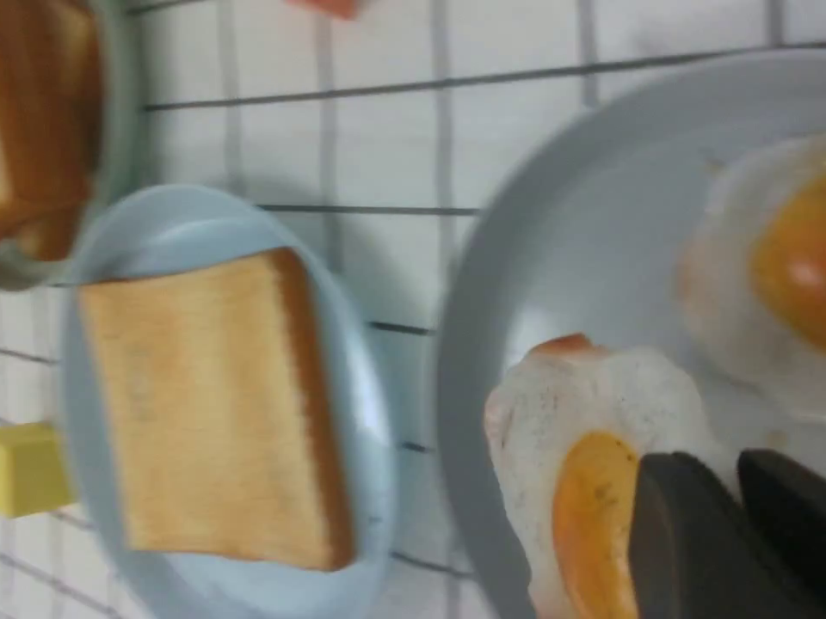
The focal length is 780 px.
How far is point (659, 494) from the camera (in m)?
0.100
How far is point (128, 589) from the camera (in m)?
0.339
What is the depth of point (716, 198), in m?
0.194
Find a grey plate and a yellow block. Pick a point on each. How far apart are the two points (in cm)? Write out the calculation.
Grey plate: at (584, 230), depth: about 21.7 cm
Yellow block: at (22, 487), depth: about 37.2 cm
Offset across the image: about 25.3 cm
Depth offset = 37.2 - 21.7 = 15.5 cm
Distance = sqrt(offset across the image^2 + depth offset^2) = sqrt(25.3^2 + 15.5^2) = 29.7 cm
